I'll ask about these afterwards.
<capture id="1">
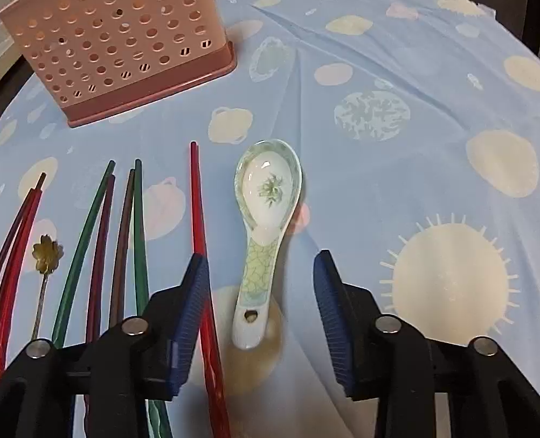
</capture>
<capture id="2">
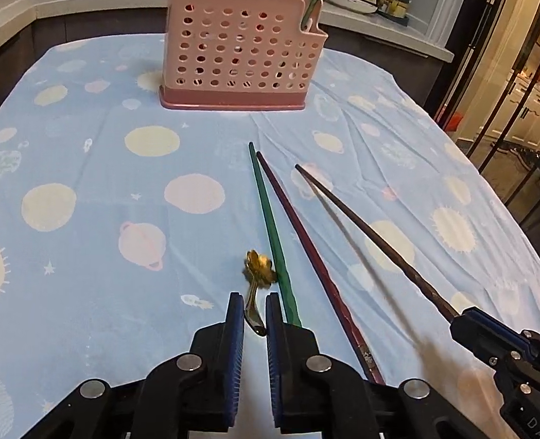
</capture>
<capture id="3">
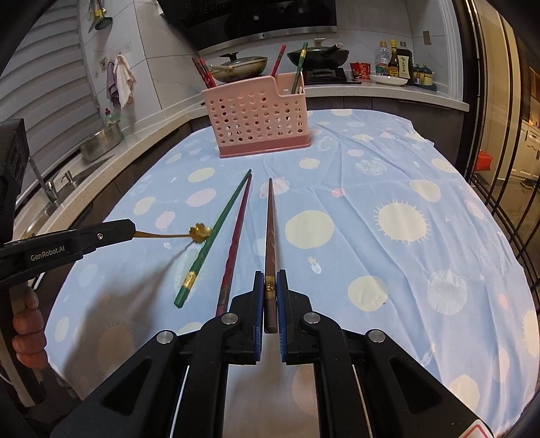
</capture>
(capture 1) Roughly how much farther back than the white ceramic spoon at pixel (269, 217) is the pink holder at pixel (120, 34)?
Around 1.7 inches
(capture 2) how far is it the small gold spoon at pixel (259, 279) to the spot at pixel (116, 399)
Around 5.9 inches
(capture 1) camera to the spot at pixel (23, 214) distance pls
Around 9.2 inches
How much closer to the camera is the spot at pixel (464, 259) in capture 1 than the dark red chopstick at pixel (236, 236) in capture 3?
3.4 inches
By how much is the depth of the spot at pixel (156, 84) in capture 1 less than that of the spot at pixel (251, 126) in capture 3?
3.4 inches
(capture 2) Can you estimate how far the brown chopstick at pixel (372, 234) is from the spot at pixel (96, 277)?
Around 8.8 inches
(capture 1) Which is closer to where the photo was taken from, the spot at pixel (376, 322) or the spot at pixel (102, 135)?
The spot at pixel (376, 322)
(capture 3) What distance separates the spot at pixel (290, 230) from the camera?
Around 8.8 inches
